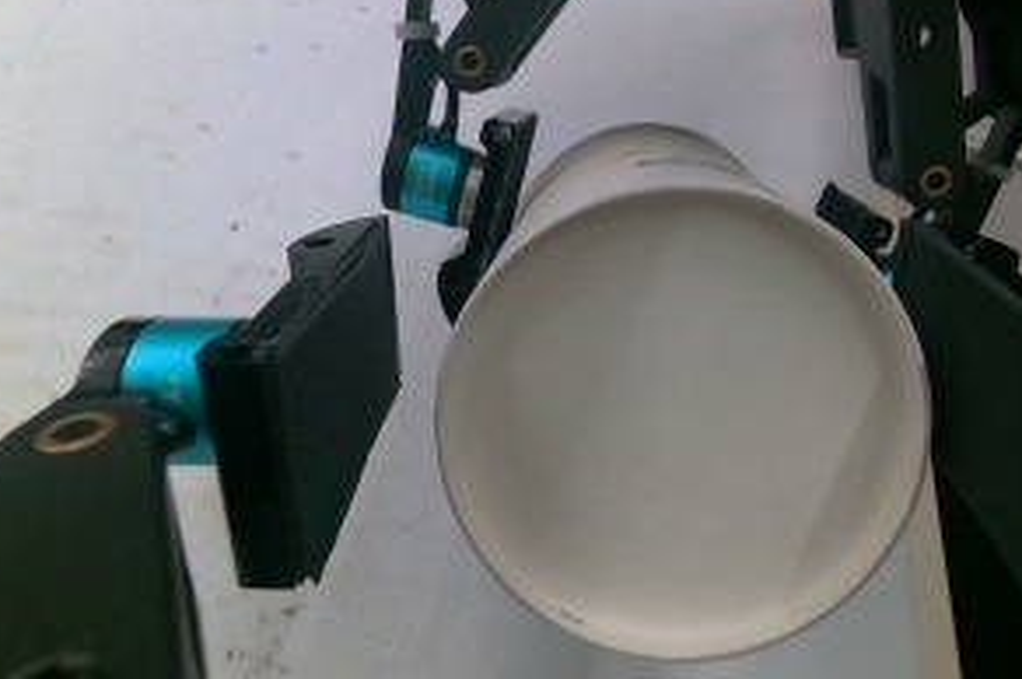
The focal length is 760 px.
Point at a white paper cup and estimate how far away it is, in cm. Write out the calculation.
Pixel: (684, 400)
Opposite edges: (475, 298), (901, 524)
Size in the image = √((901 − 475)² + (524 − 298)²) = 482 px
Real size ≈ 5.2 cm
Depth = focal length × real size / size in the image = 760 × 5.2 / 482 = 8.2 cm
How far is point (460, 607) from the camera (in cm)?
17.3
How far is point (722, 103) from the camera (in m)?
0.282
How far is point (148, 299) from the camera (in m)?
0.211
